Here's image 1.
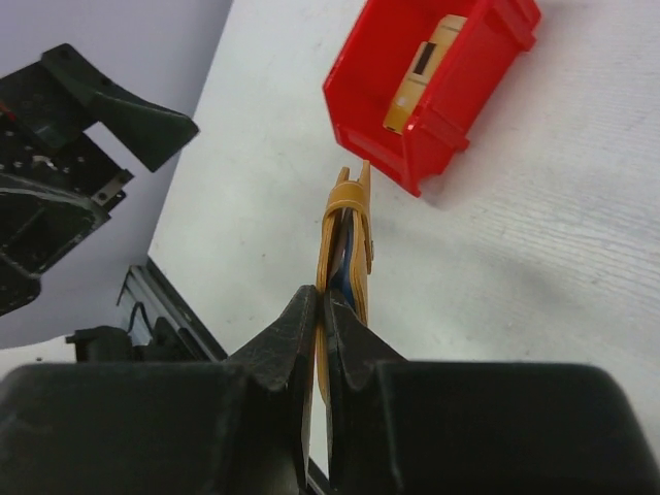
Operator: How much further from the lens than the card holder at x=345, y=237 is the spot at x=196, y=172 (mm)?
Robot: 524
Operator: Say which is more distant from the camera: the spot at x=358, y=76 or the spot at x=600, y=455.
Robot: spot at x=358, y=76
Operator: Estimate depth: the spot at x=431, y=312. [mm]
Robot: 343
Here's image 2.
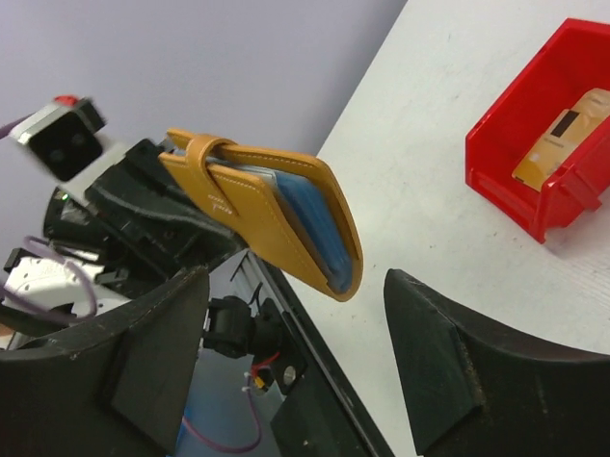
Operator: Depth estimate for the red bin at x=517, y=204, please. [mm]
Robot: 369
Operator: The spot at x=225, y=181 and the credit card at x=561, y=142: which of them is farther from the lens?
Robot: credit card at x=561, y=142
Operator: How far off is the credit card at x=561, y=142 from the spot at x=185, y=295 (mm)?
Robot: 421
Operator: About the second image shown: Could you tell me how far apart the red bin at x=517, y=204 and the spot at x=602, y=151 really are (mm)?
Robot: 81
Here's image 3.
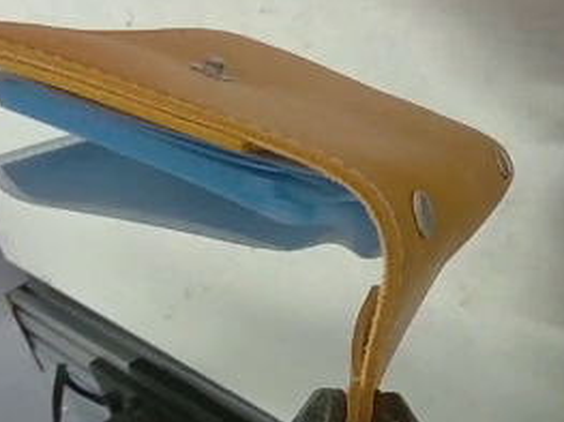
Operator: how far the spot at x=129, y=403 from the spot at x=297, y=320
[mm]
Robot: 277
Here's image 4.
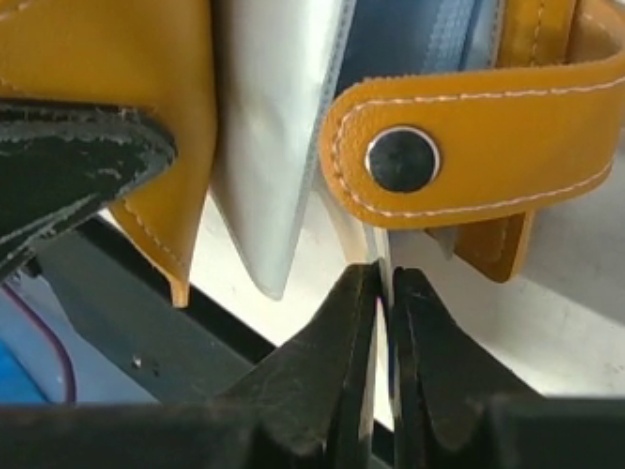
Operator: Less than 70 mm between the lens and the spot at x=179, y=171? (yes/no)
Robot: no
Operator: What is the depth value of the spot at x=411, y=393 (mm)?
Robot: 89
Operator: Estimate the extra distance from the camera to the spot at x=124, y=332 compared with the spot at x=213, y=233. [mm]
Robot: 163
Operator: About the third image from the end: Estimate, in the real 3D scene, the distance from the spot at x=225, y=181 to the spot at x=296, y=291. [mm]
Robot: 562
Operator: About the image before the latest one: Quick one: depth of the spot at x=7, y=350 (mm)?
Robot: 846
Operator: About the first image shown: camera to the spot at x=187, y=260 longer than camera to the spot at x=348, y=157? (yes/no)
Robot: yes
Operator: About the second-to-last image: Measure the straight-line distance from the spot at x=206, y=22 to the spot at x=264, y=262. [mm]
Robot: 108
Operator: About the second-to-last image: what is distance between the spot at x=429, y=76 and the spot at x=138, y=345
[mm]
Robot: 411
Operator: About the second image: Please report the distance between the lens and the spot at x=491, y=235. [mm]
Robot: 429
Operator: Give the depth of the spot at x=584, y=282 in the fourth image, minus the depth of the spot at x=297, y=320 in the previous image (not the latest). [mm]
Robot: -244
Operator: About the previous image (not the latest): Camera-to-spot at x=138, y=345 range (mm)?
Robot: 603
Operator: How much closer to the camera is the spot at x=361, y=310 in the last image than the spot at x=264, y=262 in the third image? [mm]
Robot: 262
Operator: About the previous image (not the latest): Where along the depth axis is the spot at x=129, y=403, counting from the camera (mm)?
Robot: 613
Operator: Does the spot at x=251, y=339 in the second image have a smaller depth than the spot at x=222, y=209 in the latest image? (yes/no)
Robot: no
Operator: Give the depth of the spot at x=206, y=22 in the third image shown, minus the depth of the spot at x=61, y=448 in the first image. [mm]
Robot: 296
